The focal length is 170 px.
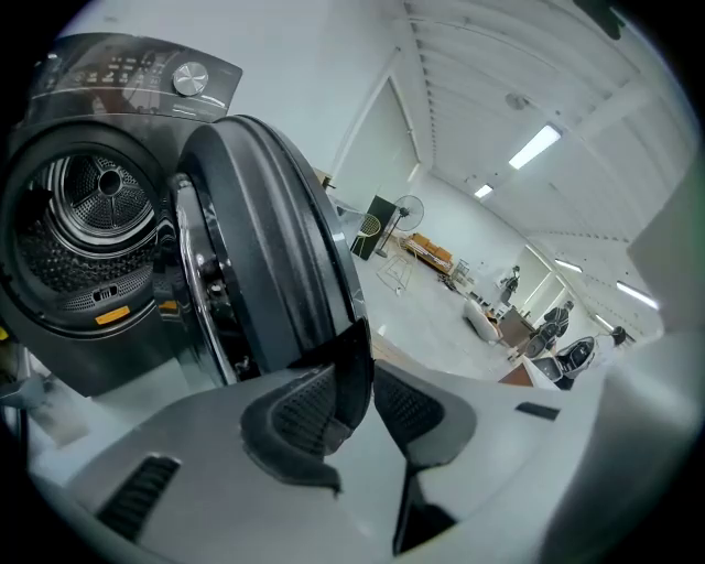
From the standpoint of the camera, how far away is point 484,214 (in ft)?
13.658

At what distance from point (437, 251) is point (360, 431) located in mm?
5600

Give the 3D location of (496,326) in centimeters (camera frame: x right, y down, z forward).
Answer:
(289.3, 89.5, 267.7)

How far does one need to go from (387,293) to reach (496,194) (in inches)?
162.10

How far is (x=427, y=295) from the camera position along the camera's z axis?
291.2 cm

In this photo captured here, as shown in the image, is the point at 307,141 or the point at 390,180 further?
the point at 390,180

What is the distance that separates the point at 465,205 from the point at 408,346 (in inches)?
202.08

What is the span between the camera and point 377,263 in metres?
3.018

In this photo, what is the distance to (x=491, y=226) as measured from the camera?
13.623 ft

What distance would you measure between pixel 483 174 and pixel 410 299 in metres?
3.499

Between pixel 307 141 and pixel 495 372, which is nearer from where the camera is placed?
pixel 307 141

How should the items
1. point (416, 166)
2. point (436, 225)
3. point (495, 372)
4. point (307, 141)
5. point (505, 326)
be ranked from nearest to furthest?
point (307, 141) → point (495, 372) → point (505, 326) → point (416, 166) → point (436, 225)

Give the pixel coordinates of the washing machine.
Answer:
(88,220)

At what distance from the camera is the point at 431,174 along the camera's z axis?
178.04 inches

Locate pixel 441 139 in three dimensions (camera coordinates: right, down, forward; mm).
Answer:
(1880, -3050, 2625)

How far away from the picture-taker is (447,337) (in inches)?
79.04

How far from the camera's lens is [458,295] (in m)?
4.083

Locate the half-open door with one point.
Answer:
[269,243]

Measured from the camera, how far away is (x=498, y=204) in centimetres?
349.4
